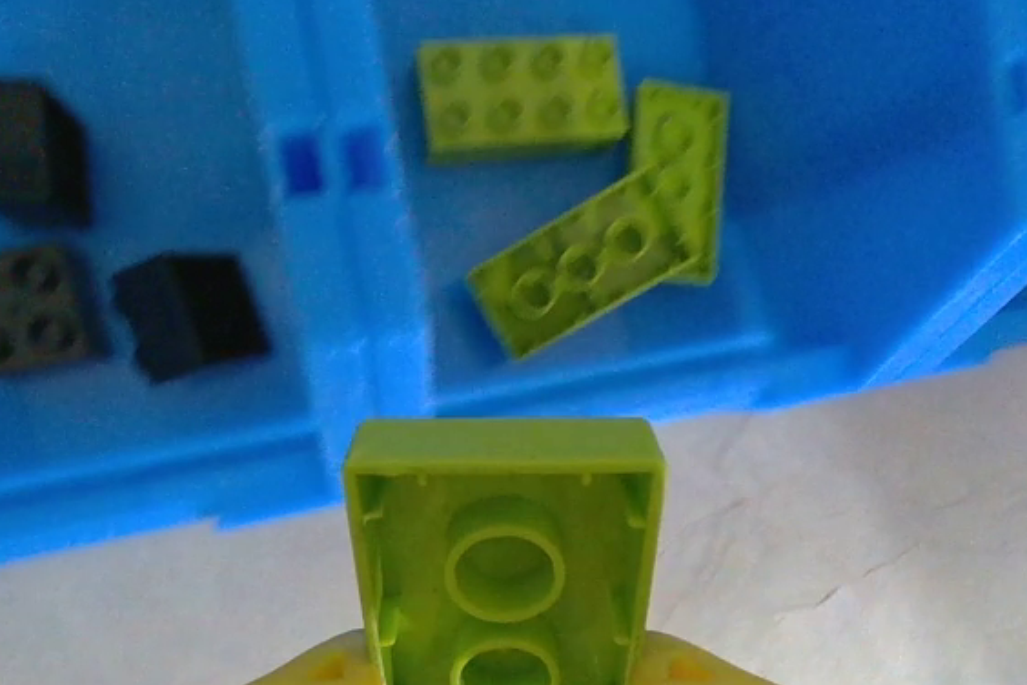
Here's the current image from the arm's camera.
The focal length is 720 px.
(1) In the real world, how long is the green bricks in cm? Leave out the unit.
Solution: 6.5
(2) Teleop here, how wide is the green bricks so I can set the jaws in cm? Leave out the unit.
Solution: 3.5
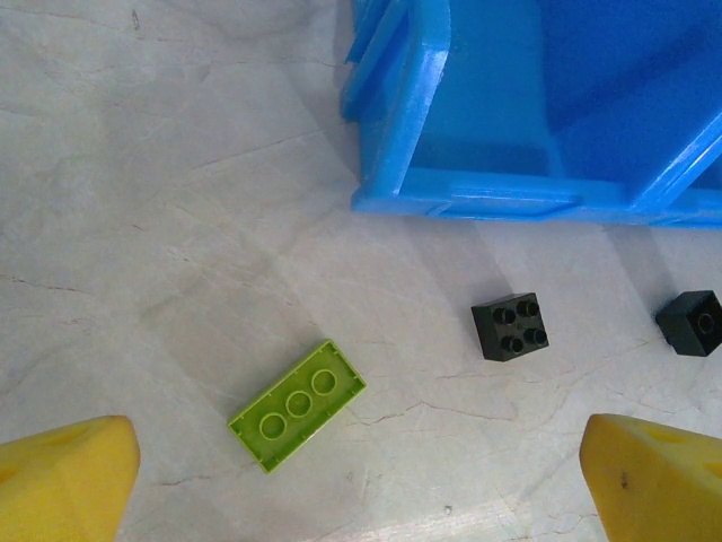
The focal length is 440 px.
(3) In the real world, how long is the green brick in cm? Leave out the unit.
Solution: 6.3
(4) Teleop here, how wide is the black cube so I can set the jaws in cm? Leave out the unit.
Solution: 3.7
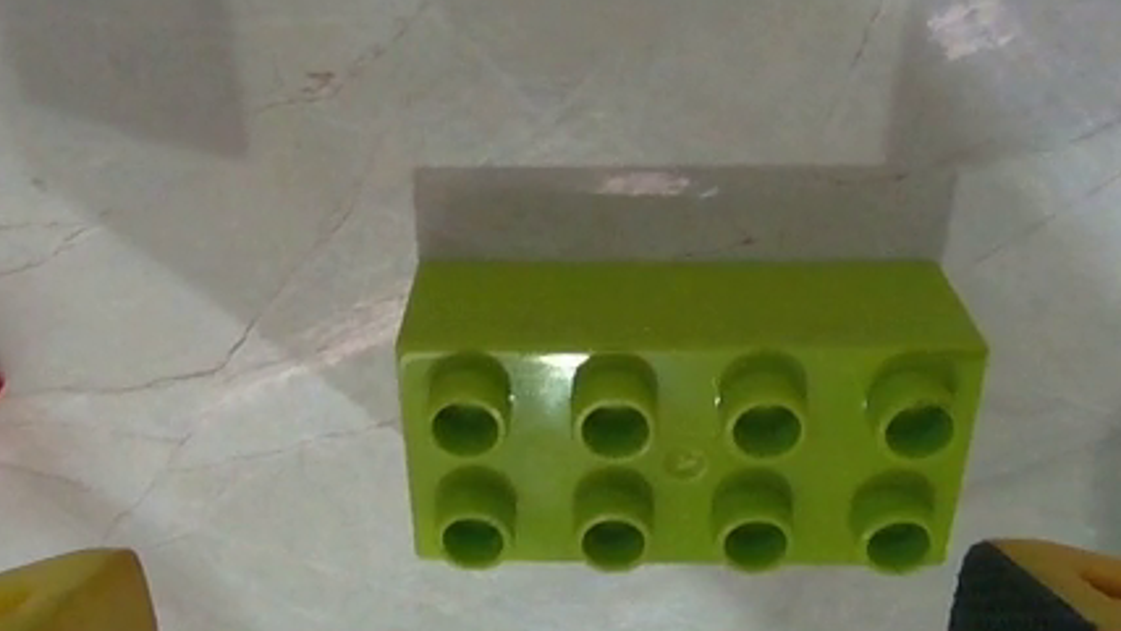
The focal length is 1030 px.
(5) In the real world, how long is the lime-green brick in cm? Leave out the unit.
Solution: 6.2
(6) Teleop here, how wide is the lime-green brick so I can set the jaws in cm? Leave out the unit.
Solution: 3.5
